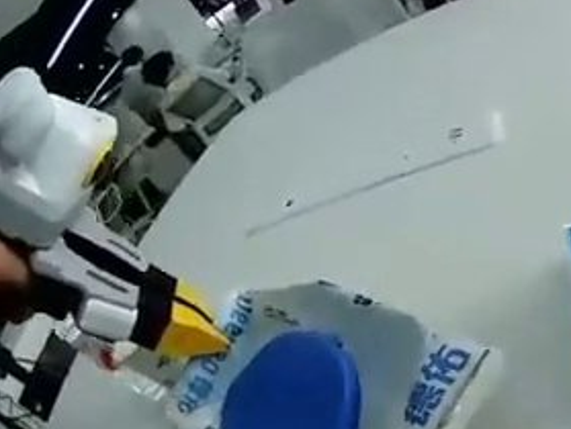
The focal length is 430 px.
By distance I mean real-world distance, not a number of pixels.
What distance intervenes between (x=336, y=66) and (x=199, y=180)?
0.383 metres

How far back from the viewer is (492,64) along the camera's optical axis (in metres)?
0.451

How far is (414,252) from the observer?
29.9 cm

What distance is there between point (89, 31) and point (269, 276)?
233.70 inches

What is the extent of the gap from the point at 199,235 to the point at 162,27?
5.175 m

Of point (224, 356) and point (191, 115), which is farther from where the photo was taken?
point (191, 115)

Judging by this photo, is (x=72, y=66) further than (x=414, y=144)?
Yes

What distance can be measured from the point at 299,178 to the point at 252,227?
0.278 ft

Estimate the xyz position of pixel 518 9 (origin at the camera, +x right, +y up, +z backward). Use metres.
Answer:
(0.338, 0.341, -0.554)

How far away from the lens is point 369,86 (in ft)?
2.144

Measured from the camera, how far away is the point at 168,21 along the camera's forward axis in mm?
5028

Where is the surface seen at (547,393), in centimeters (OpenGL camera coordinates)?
(11.9, -8.2, -16.1)

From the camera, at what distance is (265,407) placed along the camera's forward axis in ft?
0.643

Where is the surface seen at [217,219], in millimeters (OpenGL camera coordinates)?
(-102, -6, -647)

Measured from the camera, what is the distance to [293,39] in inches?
46.08

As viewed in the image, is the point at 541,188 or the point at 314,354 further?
the point at 541,188

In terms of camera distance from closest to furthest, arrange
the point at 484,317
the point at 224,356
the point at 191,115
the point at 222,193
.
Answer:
1. the point at 484,317
2. the point at 224,356
3. the point at 222,193
4. the point at 191,115

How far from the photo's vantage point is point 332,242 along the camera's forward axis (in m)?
0.383

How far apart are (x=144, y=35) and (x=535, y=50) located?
5.561 m

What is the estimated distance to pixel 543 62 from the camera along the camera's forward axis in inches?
15.12

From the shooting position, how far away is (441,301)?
0.249 metres

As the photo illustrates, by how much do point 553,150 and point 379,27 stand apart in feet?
3.071

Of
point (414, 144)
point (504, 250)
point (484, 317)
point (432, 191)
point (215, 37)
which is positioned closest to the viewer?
point (484, 317)
